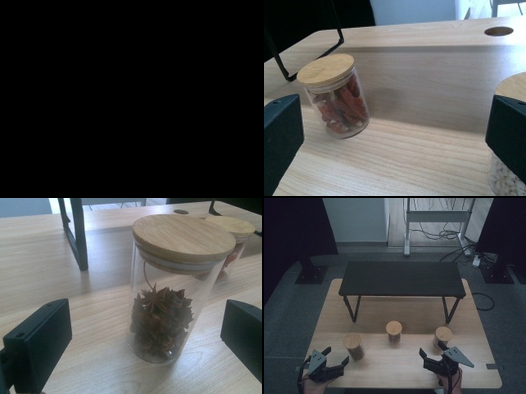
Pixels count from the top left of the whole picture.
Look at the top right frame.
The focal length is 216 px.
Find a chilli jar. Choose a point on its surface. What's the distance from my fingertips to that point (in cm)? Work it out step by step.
Where the fingertips would meet: at (392, 105), depth ≈ 11.2 cm
Chilli jar: at (336, 96), depth ≈ 23.8 cm
Forward = object depth − fingertip depth = 23.8 − 11.2 = 12.6 cm
Right of the fingertips ≈ -5.2 cm
Down from the fingertips ≈ -0.2 cm
Straight-line distance = √(forward² + right² + down²) = √(12.6² + (-5.2)² + (-0.2)²) = 13.6 cm
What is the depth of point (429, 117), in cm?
26.4
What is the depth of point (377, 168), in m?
0.217
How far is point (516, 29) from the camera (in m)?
0.412
